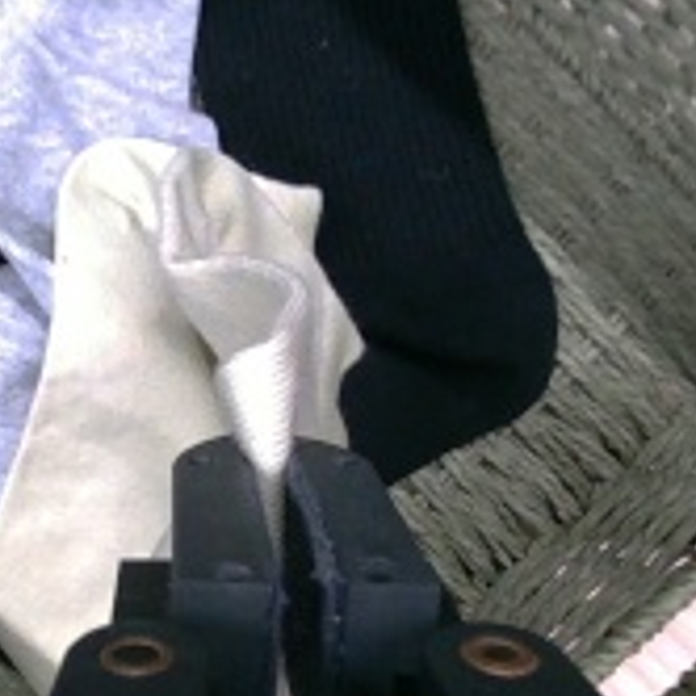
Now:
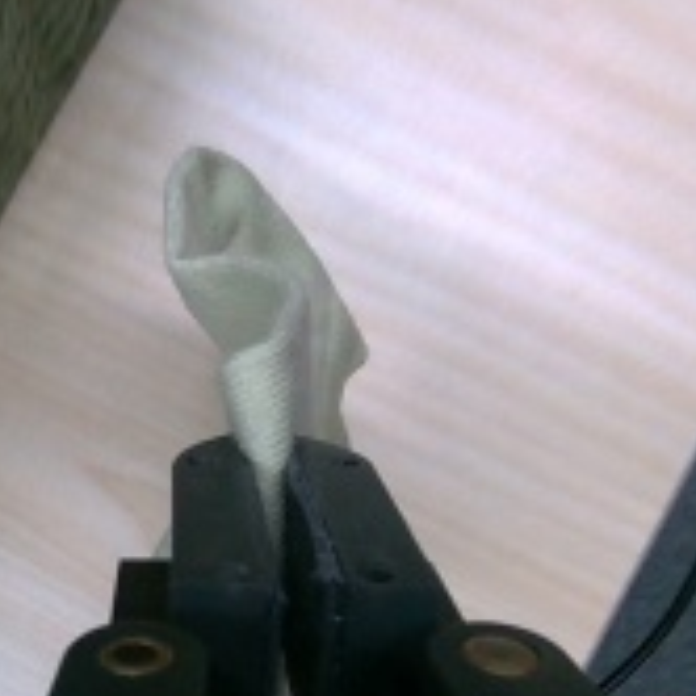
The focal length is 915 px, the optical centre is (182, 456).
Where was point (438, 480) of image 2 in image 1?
out of view
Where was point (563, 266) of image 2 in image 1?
out of view
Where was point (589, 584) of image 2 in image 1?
out of view
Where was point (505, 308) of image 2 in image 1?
out of view
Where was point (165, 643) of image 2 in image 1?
on the gripper
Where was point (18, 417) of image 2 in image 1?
out of view
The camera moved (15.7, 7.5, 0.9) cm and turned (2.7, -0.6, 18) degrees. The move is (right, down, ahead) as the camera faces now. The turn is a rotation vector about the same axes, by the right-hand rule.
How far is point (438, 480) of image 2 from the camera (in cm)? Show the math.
In image 1: out of view, so can't triangulate
Estimated depth ~ 24.8 cm
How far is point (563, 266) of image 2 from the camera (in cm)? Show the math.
In image 1: out of view, so can't triangulate
Estimated depth ~ 24.6 cm
